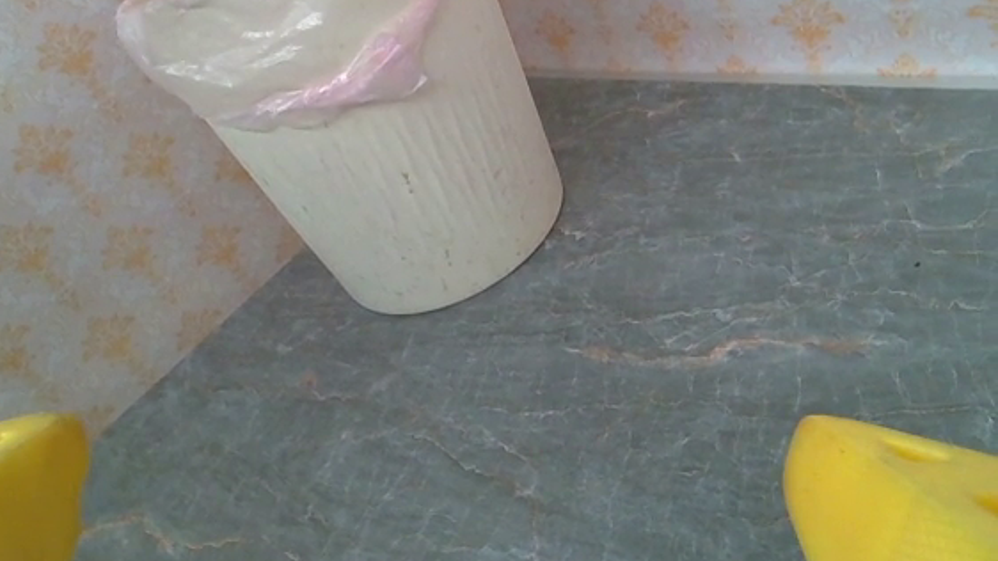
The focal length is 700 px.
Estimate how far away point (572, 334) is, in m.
0.471
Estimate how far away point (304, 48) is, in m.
0.408
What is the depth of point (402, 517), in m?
0.415
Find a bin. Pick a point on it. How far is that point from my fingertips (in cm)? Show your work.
Where the fingertips would meet: pixel (439, 448), depth ~ 9.3 cm
Bin: pixel (332, 32), depth ~ 40.6 cm
Ahead = object depth - fingertip depth = 40.6 - 9.3 = 31.3 cm
Right of the fingertips ~ -6.1 cm
Down from the fingertips ~ -12.6 cm
Straight-line distance = sqrt(ahead**2 + right**2 + down**2) = sqrt(31.3**2 + (-6.1)**2 + (-12.6)**2) = 34.3 cm
